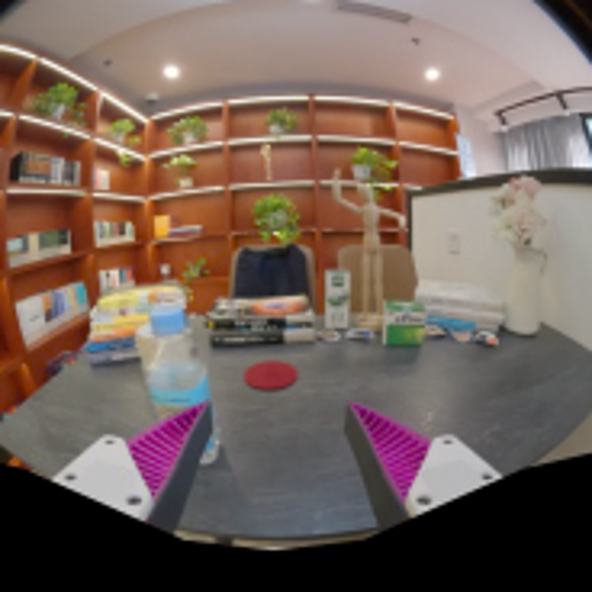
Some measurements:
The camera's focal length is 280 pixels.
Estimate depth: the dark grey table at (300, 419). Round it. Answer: 0.3 m
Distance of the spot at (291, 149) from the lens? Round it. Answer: 2.4 m
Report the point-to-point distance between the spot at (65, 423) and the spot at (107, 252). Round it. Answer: 2.3 m
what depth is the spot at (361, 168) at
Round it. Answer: 2.3 m
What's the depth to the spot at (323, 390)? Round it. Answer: 0.4 m
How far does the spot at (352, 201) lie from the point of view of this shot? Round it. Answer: 2.6 m
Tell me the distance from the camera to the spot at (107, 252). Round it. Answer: 2.0 m
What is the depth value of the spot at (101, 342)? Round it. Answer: 0.5 m
